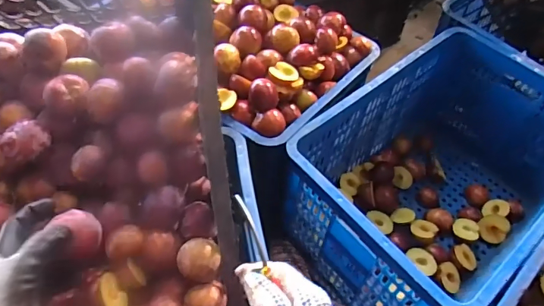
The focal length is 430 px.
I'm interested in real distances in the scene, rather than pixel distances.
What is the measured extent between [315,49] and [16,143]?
0.527m

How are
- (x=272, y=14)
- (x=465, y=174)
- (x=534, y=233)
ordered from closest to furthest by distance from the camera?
(x=534, y=233)
(x=272, y=14)
(x=465, y=174)

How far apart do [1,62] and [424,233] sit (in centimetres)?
83.4

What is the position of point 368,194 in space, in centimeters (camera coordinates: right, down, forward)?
(21.6, 9.3, 99.4)

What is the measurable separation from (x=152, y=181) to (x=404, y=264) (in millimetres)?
364

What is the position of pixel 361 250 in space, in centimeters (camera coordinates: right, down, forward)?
(14.3, 15.5, 71.2)

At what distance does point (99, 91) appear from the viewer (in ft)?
1.816

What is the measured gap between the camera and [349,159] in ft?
3.283

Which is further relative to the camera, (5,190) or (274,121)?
(274,121)

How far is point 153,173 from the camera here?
1.895ft

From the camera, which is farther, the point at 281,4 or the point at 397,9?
the point at 397,9

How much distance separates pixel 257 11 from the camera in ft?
2.648

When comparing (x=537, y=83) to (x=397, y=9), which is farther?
(x=397, y=9)

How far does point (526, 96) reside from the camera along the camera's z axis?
3.063 ft

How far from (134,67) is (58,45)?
11.3cm

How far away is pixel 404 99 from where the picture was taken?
3.198 feet

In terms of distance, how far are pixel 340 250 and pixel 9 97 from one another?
0.562 metres

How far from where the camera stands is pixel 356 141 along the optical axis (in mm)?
952

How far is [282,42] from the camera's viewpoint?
0.780 metres

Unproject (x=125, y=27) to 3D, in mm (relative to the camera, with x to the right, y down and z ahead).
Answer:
(-208, -178, 602)

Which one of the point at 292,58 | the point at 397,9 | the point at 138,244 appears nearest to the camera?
the point at 138,244

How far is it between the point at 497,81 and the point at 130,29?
79.2cm

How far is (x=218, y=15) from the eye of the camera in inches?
31.49
